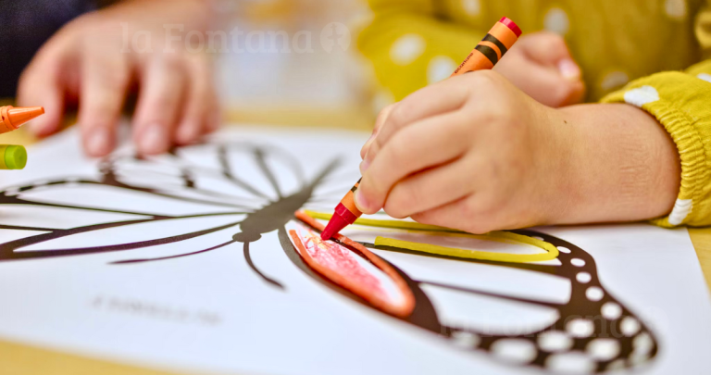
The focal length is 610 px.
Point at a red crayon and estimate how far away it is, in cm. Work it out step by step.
Pixel: (469, 65)
Edges: (321, 237), (514, 22)
Span in the image = √((514 - 321)² + (237 - 22)²) = 289 px
Physical span ≈ 8.8 cm
Depth = focal length × physical span / span in the image = 610 × 8.8 / 289 = 18.6 cm
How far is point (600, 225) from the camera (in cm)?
20.5
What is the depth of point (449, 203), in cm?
18.1
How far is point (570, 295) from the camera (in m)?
0.166
